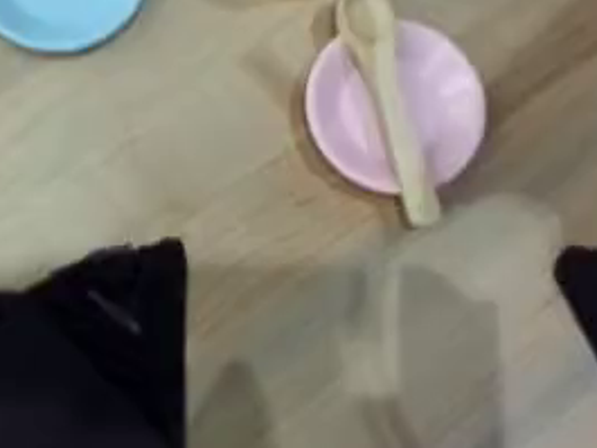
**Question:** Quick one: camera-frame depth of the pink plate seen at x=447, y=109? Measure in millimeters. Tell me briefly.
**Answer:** Somewhere near 371 mm.

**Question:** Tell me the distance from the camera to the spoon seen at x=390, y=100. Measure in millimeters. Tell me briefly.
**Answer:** 359 mm from the camera.

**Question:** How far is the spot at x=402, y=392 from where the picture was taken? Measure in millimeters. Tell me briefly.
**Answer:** It's about 351 mm away.

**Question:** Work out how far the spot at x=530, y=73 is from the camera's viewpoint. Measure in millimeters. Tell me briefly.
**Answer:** Somewhere near 390 mm.

